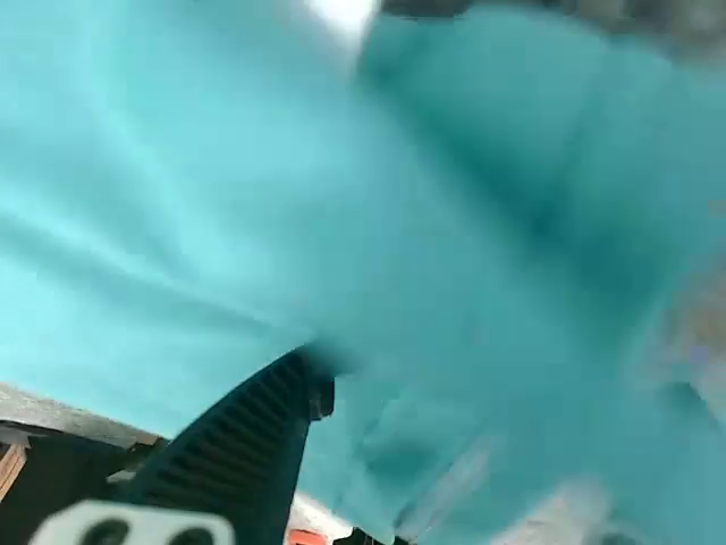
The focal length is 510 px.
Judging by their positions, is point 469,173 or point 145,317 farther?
point 145,317

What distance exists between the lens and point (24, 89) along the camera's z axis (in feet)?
0.348

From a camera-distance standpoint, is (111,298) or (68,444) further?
(68,444)

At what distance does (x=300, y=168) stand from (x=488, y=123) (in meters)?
0.039

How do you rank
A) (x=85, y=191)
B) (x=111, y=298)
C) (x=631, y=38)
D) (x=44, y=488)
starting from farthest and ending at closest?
(x=44, y=488) > (x=111, y=298) > (x=85, y=191) > (x=631, y=38)

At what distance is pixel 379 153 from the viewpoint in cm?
10.1

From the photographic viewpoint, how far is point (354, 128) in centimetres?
9.9

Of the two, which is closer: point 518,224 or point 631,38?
point 631,38

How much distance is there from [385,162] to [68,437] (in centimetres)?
28.1

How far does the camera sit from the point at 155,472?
83mm

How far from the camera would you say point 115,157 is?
0.382 feet

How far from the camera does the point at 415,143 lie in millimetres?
99

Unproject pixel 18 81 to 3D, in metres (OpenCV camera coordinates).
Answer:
(-0.073, -0.039, 0.105)

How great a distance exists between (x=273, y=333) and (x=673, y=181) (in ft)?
0.342

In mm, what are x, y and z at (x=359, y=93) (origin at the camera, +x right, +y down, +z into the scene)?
(-3, -33, 94)

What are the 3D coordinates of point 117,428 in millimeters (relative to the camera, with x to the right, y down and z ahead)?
(-131, 79, 262)

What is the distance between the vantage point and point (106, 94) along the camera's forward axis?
0.106 meters

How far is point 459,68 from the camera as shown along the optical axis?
0.089 meters

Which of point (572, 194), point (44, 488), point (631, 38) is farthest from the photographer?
point (44, 488)

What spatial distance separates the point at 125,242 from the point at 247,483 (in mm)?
78

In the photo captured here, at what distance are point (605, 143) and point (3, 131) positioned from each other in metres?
0.126

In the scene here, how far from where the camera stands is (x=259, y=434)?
0.099 m

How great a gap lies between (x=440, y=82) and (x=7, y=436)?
13.10 inches
